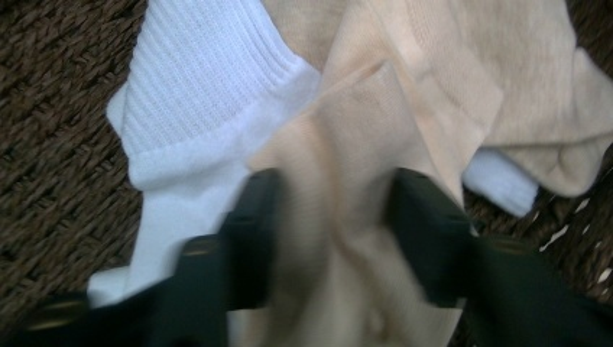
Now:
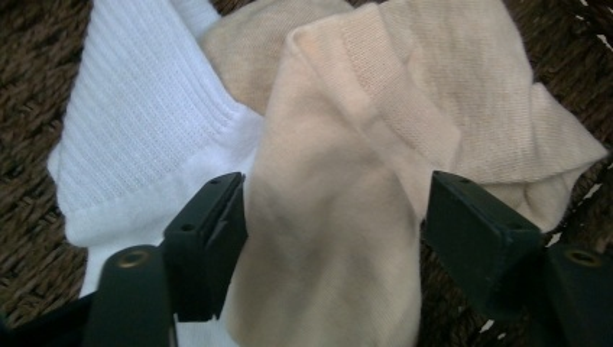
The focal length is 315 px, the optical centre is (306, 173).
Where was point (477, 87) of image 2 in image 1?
[521, 50]
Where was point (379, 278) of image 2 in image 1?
hidden
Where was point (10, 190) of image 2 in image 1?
[70, 137]
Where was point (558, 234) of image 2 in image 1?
[586, 201]
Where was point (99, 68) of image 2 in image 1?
[166, 14]
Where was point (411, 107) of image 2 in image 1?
[459, 65]
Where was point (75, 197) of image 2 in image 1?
[140, 139]
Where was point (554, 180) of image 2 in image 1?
[589, 143]
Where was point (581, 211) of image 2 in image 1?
[612, 177]
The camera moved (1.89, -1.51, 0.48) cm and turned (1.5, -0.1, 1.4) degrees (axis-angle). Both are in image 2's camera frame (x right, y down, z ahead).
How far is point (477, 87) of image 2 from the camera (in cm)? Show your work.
In image 1: (521, 50)
Lens distortion: small
With the camera's turn undone = (521, 50) rotated by (-1.5, 0.1, -1.4) degrees = (517, 54)
Disparity in x = 517 − 477 = 40 px
Pixels from centre = 517 − 306 = 211 px
Depth = (focal length × move right − pixels from centre × move ahead) / disparity = (315 × 1.89 − 211 × 0.48) / 40 = (595.35 − 101.28) / 40 = 494.07 / 40 = 12.4 cm
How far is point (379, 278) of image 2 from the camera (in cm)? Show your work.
In image 1: hidden, so can't triangulate
Estimated depth ≈ 10.5 cm
